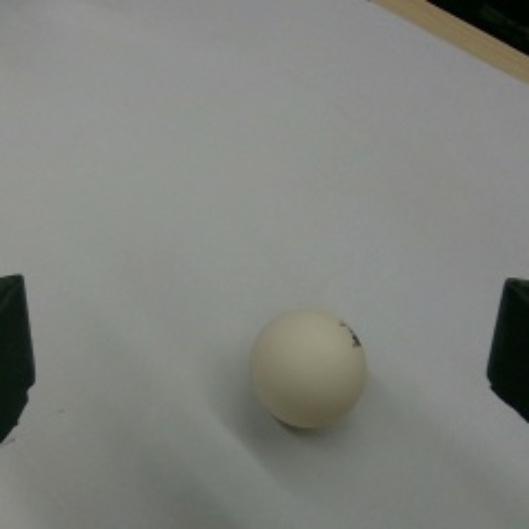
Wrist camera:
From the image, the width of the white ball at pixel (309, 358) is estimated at 36 mm.
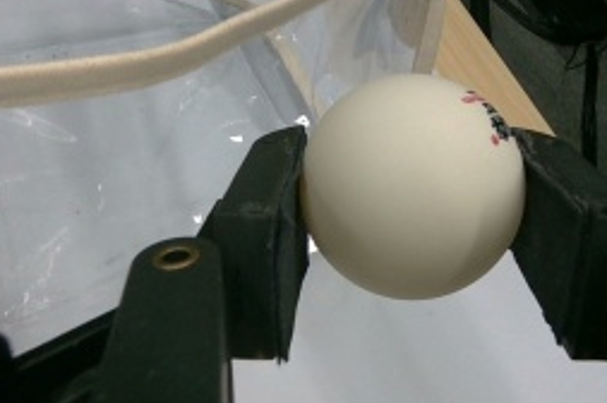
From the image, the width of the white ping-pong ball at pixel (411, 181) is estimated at 36 mm.
